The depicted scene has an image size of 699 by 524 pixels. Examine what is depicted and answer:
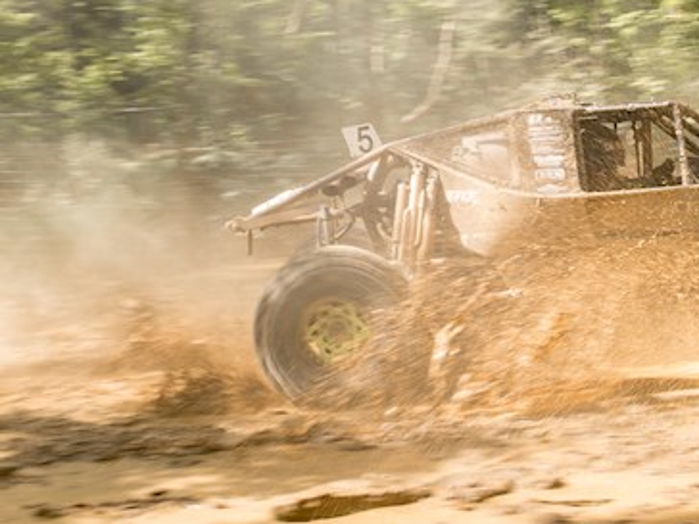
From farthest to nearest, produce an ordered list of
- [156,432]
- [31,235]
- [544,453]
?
[31,235], [156,432], [544,453]

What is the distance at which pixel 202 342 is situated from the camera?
9.40m

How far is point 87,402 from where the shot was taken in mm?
8257

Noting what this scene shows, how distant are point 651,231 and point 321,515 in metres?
3.21

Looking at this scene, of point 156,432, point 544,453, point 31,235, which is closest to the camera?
point 544,453

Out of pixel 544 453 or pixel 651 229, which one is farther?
pixel 651 229

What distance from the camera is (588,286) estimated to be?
24.5 feet

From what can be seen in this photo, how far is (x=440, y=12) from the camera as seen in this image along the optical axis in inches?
591

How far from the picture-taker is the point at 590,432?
5.99 m

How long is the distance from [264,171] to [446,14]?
9.34 ft

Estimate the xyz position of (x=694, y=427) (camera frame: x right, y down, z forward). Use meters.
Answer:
(1.59, 0.76, 5.83)

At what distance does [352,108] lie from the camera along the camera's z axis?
15.1 metres

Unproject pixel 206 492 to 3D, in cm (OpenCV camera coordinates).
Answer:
(-62, 101, 569)

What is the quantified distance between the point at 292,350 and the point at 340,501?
213 cm

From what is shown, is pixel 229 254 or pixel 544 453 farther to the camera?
pixel 229 254

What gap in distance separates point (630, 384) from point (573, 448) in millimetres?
1167

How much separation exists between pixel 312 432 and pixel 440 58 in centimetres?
906

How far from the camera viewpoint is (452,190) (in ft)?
25.1

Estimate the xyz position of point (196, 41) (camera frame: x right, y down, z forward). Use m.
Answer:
(-1.73, -2.52, 14.80)

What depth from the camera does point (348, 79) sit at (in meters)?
15.2

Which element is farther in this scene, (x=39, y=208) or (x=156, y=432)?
(x=39, y=208)

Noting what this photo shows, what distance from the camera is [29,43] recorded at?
14.0 metres

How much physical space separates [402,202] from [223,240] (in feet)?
22.6
